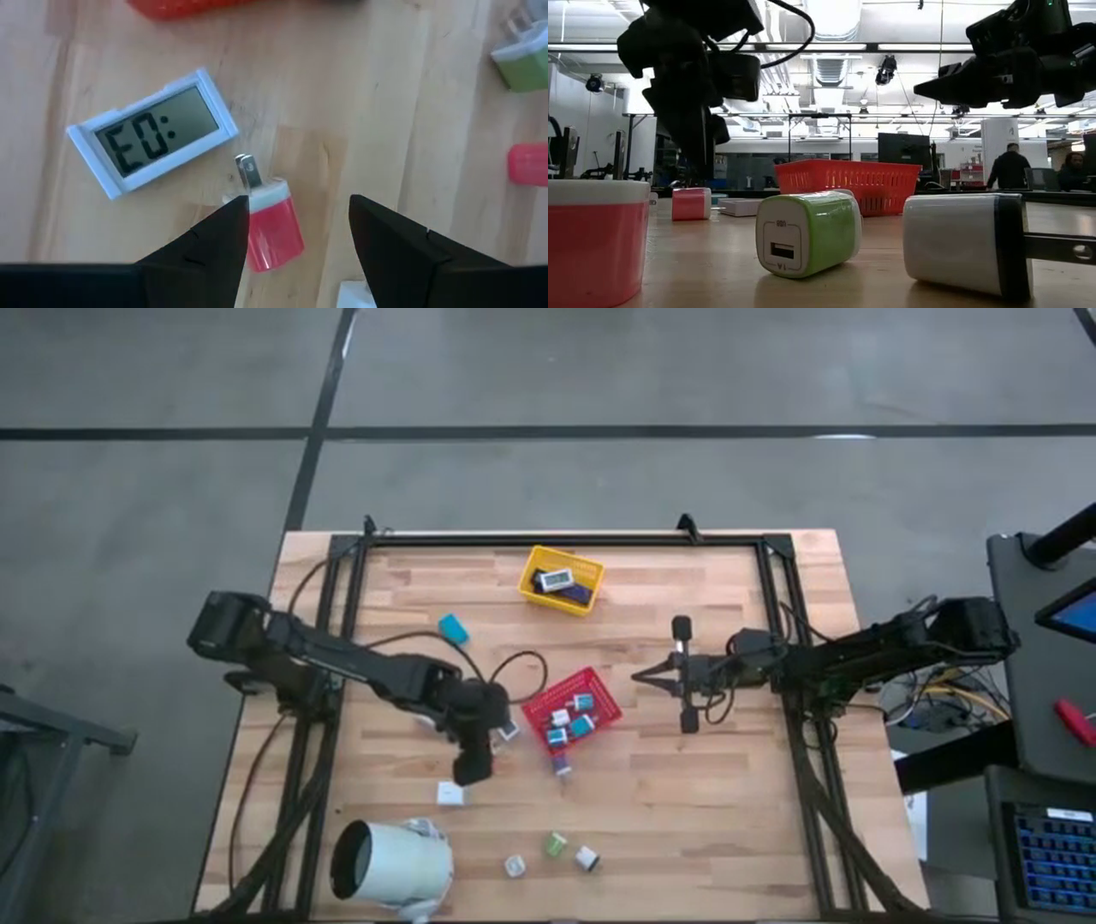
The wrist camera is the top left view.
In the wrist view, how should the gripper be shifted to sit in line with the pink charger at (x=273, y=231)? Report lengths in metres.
0.011 metres to the left; 0.016 metres down
